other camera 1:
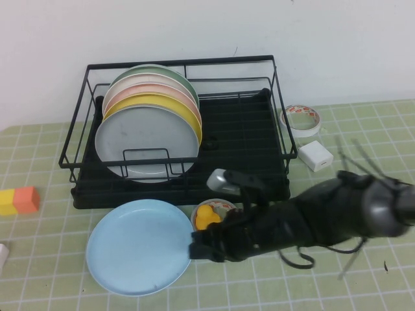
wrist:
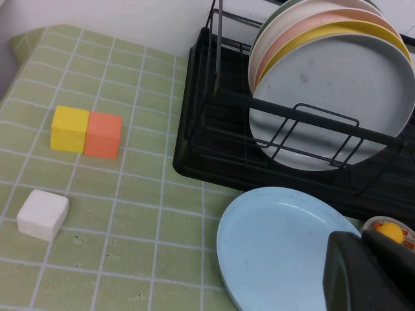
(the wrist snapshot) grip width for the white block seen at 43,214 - 0.039 meters
